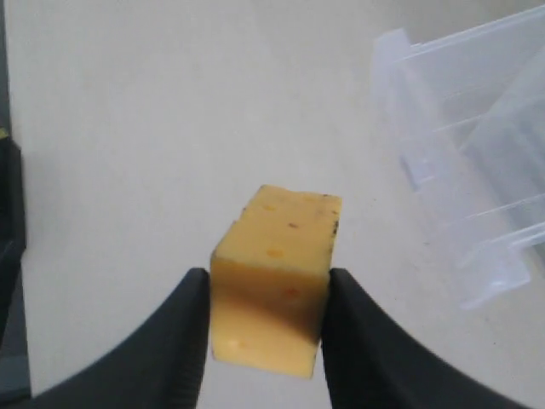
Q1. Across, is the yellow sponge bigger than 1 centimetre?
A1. Yes

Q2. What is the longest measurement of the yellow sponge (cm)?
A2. 6

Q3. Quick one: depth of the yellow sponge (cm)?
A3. 12

